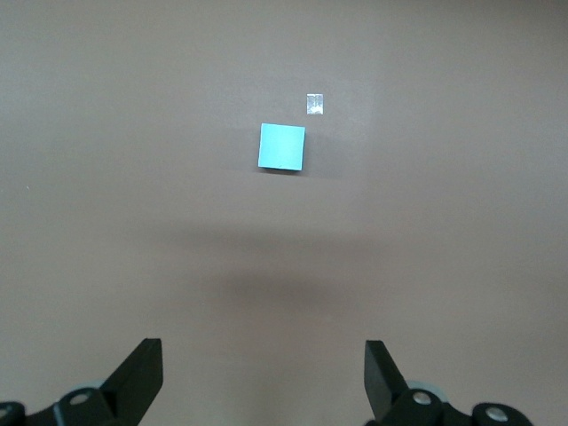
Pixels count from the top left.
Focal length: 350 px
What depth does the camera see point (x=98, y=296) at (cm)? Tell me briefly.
Looks like 58.5 cm.
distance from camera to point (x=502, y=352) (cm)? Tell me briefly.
The depth is 59.1 cm.
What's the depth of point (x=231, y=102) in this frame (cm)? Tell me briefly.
Roughly 52.5 cm.
